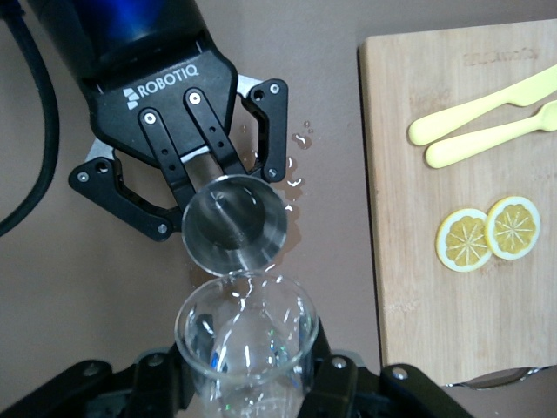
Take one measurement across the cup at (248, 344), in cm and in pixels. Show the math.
Actual size ≈ 5.0 cm
Endpoints: (177, 344), (312, 344)
Apparent size = 312 − 177 = 135 px
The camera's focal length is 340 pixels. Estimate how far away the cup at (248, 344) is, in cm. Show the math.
Distance from the camera = focal length × actual size / apparent size = 340 × 5.0 / 135 = 12.6 cm
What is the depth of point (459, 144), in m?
0.283
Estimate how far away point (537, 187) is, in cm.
30.5
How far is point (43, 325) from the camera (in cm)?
29.7
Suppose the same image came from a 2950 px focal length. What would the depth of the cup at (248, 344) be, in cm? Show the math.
Distance from the camera = focal length × actual size / apparent size = 2950 × 5.0 / 135 = 109.3 cm
